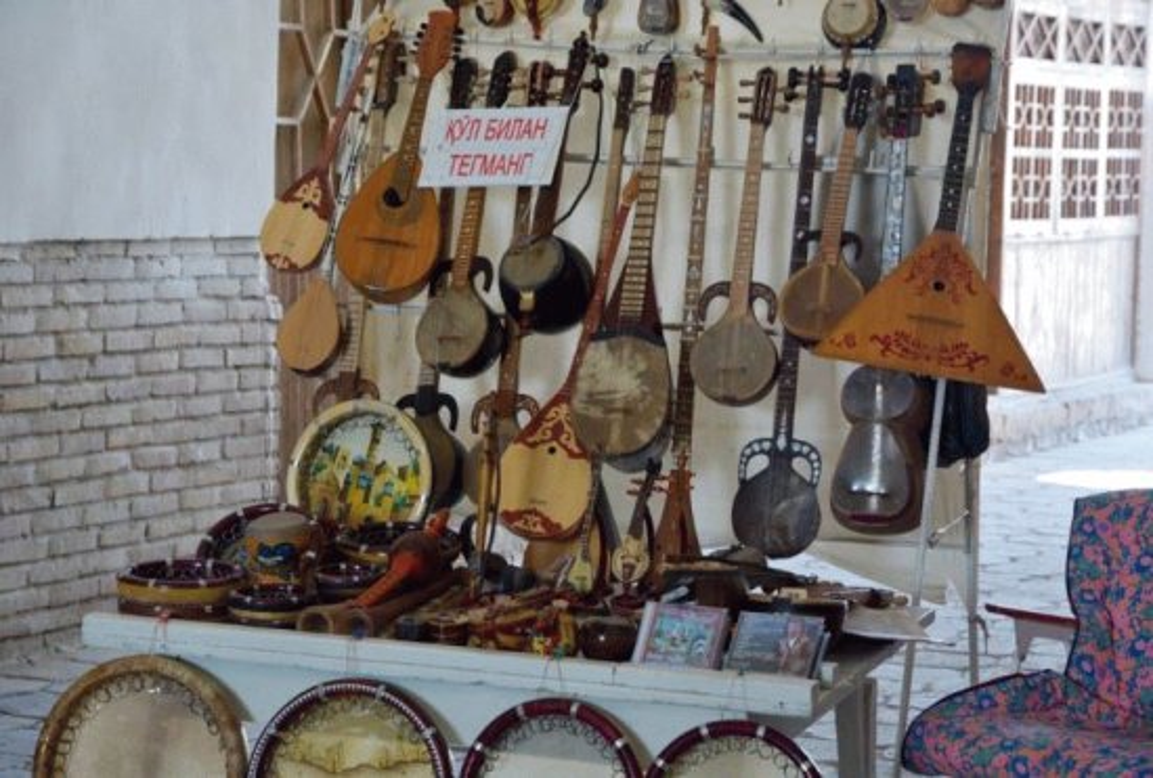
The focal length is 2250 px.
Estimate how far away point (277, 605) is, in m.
4.031
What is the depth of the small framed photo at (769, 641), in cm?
377.5
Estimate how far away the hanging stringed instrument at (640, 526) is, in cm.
428.1
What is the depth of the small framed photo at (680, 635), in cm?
379.7
